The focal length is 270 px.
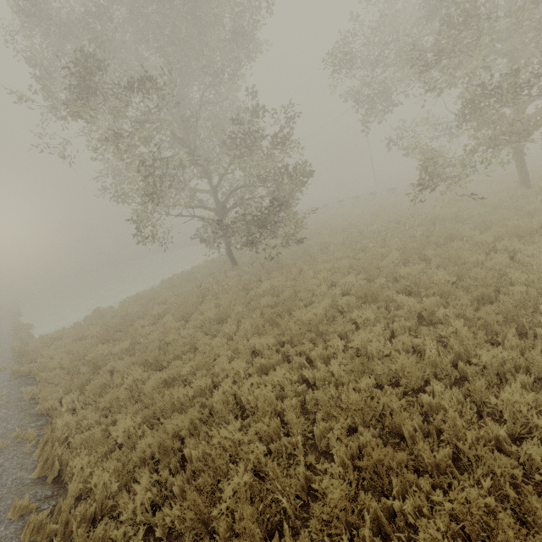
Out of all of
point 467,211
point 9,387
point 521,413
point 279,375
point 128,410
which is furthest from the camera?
point 467,211

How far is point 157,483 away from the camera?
14.0 ft

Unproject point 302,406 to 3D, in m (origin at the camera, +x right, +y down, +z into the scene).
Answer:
(0.62, 2.66, 5.33)

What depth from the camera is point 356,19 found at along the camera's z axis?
1427 centimetres

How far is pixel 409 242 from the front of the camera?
11.7 meters

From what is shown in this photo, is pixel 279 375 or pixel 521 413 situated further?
pixel 279 375

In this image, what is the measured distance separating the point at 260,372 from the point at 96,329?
35.1 feet

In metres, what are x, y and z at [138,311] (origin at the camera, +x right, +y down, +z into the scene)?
(-6.87, 2.08, 14.04)

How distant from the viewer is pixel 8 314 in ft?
107

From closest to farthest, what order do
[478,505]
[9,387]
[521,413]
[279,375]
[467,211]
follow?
[478,505]
[521,413]
[279,375]
[9,387]
[467,211]

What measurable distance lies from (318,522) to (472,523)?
5.34ft

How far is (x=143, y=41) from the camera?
42.9 ft

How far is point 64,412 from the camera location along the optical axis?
743cm

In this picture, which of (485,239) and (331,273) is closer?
(485,239)

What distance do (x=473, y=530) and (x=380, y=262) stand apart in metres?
8.13

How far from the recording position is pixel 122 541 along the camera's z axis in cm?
350

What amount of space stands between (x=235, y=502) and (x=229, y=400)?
2.05 meters

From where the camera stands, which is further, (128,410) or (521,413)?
(128,410)

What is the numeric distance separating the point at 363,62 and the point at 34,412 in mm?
22399

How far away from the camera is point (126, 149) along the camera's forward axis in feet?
33.5

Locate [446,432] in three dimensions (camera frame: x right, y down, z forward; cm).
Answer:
(248, 228, 383)
